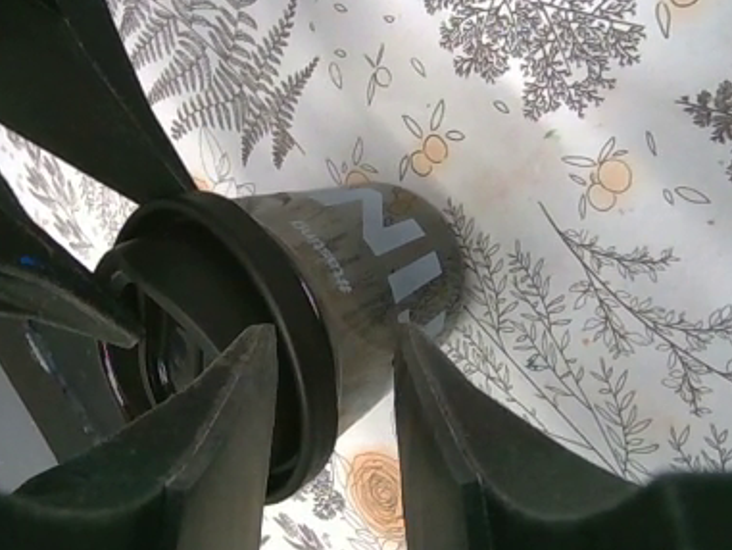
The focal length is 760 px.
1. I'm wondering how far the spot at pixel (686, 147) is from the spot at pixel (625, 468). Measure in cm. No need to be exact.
Roughly 10 centimetres.
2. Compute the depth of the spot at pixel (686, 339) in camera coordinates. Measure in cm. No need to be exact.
Roughly 22 centimetres.
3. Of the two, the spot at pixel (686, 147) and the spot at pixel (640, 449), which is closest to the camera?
The spot at pixel (686, 147).
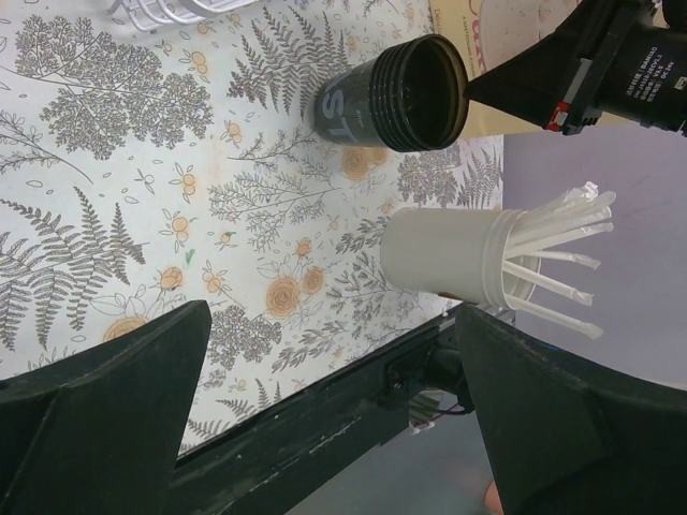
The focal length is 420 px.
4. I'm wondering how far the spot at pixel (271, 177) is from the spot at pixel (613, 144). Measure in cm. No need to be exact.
Roughly 55 centimetres.
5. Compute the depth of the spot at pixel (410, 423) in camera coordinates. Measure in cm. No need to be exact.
Roughly 62 centimetres.
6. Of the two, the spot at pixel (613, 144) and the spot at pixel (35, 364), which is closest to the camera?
The spot at pixel (35, 364).
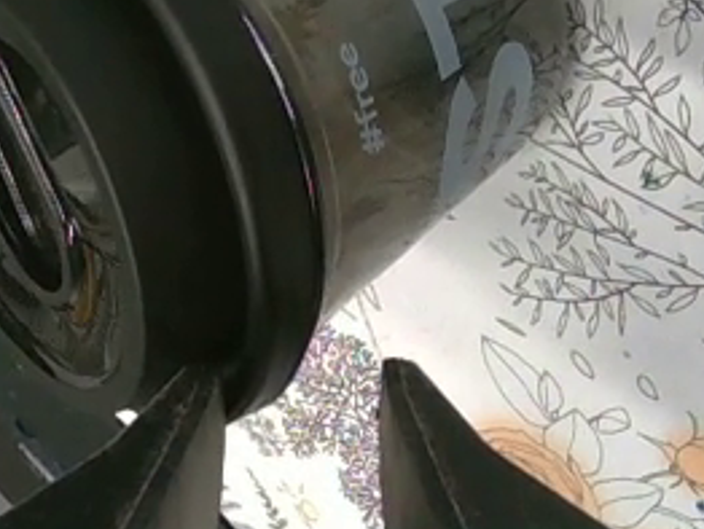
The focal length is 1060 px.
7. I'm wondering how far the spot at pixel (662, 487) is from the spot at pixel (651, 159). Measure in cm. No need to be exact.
Roughly 8 centimetres.
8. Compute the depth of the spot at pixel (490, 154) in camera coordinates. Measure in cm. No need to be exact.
Roughly 19 centimetres.
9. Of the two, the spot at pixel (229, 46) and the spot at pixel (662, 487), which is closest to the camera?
The spot at pixel (229, 46).
